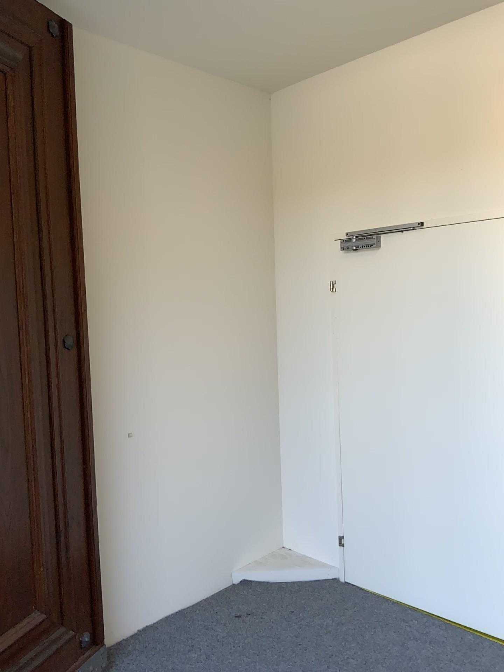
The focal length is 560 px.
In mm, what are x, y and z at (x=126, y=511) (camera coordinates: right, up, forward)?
(-634, -930, 2846)

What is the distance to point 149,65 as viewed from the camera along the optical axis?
9.48 ft

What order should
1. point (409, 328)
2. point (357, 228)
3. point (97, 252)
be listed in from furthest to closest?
1. point (357, 228)
2. point (409, 328)
3. point (97, 252)

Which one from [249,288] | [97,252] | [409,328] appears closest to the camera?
[97,252]

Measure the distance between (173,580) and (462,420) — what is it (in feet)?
5.70

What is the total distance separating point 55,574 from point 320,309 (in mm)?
1938

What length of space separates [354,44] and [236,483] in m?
2.53

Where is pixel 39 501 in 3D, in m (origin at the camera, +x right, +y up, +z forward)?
(-0.81, -0.66, 2.16)

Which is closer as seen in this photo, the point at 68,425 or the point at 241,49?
the point at 68,425

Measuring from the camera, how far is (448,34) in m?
2.69

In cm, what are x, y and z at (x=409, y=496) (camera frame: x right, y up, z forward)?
(84, -88, 296)

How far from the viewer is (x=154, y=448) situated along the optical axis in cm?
295

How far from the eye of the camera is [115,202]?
2.77 m

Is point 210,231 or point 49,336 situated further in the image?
point 210,231

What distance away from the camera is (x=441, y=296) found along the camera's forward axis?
2777mm

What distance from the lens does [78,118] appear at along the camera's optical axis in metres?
2.62

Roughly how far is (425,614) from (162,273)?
2.26 metres

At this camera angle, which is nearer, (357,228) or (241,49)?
(241,49)

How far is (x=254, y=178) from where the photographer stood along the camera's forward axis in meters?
3.51

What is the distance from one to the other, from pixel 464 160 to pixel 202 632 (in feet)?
8.69

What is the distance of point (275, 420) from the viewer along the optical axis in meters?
3.58

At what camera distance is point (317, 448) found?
3387 millimetres

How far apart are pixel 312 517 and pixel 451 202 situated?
79.1 inches
